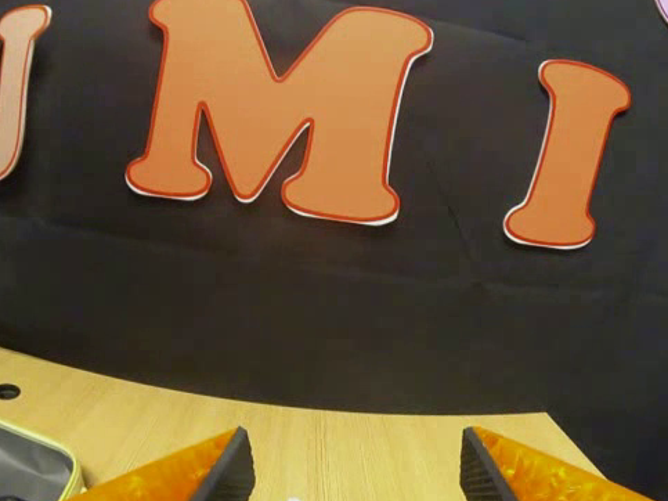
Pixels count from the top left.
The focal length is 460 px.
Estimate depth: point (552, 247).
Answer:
62.9 centimeters
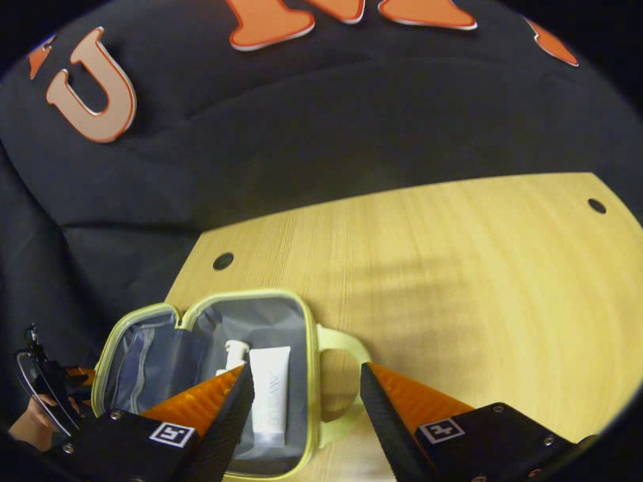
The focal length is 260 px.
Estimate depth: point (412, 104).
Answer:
38.5 centimeters
